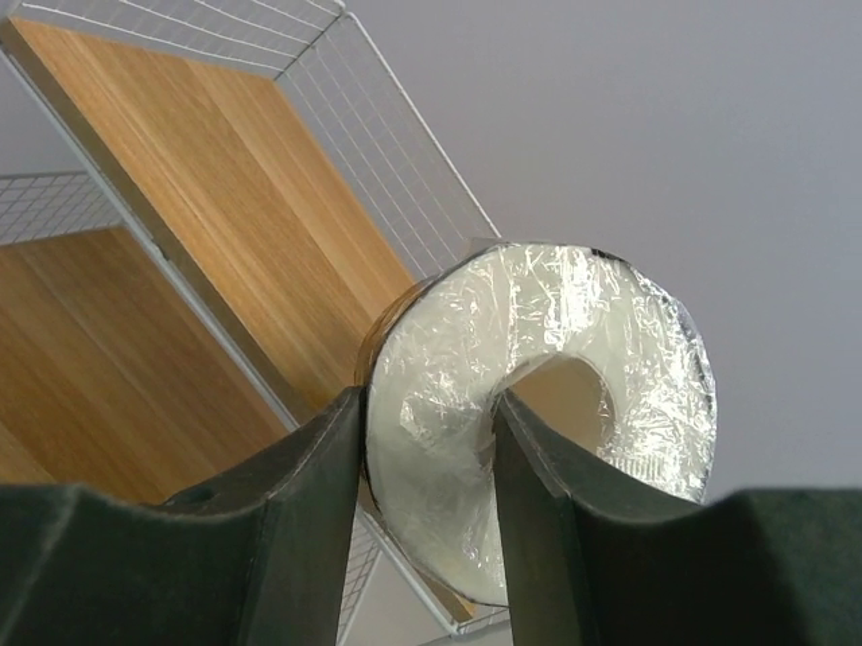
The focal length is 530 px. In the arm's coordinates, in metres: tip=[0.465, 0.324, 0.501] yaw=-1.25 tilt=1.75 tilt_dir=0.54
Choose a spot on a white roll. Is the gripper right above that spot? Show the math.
White roll: at (521, 306)
Where the gripper would land: (426, 396)
Offset right in the image ≈ -0.006 m (as if seen from straight overhead; perspective puts the point's pixel right of the landing spot)
Offset up in the image ≈ 0.002 m
Image right, in the arm's axes = (cos(yaw), sin(yaw)) = (cos(-1.25), sin(-1.25)) = (0.315, -0.949)
Image up, in the arm's axes = (-sin(yaw), cos(yaw)) = (0.949, 0.315)
Move = offset right × image right + offset up × image up = -0.006 × (0.315, -0.949) + 0.002 × (0.949, 0.315) = (0.000, 0.006) m
Goal = tip + move = (0.465, 0.324) + (0.000, 0.006) = (0.465, 0.330) m
Length of the move = √(0.000² + 0.006²) = 0.006 m
Lined up (within 0.02 m)? 0.006 < 0.02, so yes
